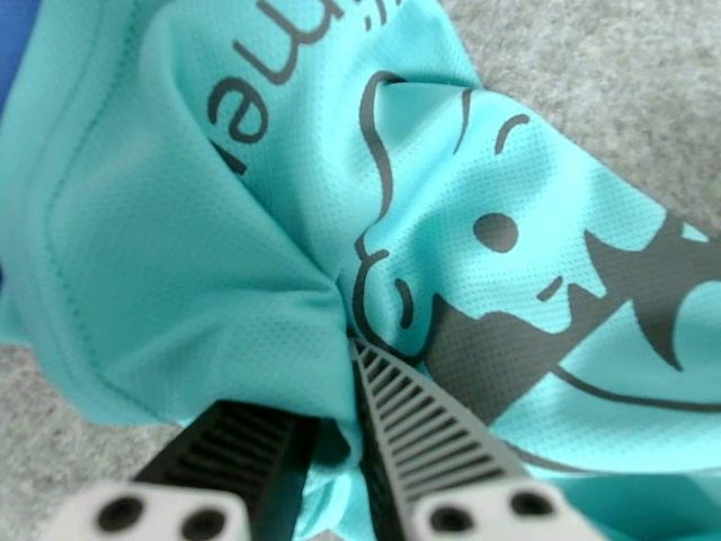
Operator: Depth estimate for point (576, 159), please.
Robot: ~0.127 m
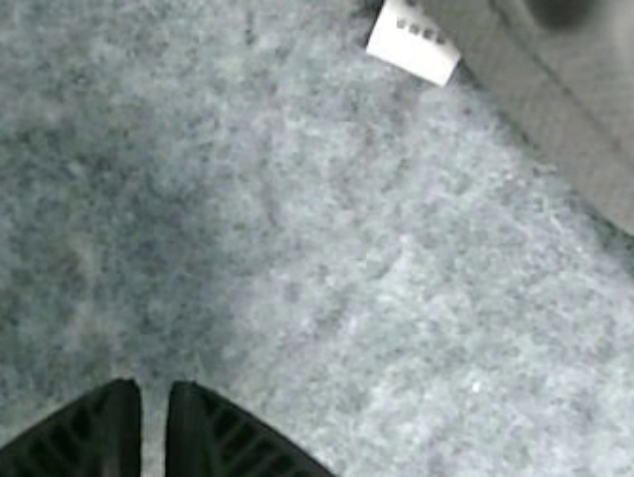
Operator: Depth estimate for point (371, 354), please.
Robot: ~0.136 m
